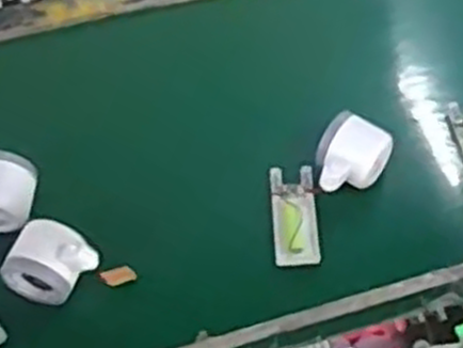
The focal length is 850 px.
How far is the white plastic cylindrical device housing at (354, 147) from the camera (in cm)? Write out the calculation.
Edges: (354, 114), (354, 188)
True size ≈ 6.9 cm
Size in the image = 188 - 114 = 74 px
Distance = focal length * true size / size in the image = 850 * 6.9 / 74 = 79.3 cm
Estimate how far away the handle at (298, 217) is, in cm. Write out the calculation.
Edges: (303, 165), (310, 266)
True size ≈ 9.4 cm
Size in the image = sqrt((310 - 303)^2 + (266 - 165)^2) = 101 px
Distance = focal length * true size / size in the image = 850 * 9.4 / 101 = 79.1 cm
